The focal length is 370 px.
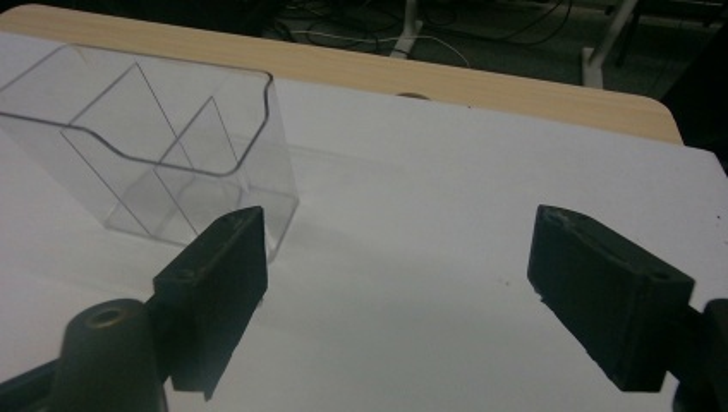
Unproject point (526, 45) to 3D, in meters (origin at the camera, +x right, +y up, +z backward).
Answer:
(0.714, 0.702, -1.628)

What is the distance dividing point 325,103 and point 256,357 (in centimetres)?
22.3

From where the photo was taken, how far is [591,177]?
28.3 cm

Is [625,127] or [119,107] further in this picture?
[625,127]

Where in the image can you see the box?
(146, 162)

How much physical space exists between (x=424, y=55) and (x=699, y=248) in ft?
4.86

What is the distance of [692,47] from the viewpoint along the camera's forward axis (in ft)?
5.40

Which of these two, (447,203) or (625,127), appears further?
(625,127)

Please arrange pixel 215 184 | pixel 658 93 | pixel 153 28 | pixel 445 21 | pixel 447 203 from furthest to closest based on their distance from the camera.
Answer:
1. pixel 445 21
2. pixel 658 93
3. pixel 153 28
4. pixel 447 203
5. pixel 215 184

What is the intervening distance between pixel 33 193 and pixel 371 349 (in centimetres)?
27.7

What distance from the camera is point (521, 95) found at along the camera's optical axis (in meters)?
0.38

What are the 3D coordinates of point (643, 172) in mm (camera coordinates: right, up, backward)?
(216, 25, -286)

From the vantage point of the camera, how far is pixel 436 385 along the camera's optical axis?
0.20 m

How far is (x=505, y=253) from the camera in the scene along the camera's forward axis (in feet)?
0.80

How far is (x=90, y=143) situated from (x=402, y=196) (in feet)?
0.62

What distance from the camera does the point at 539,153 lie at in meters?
0.30

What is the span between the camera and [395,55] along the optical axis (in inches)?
60.82

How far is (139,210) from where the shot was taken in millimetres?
225
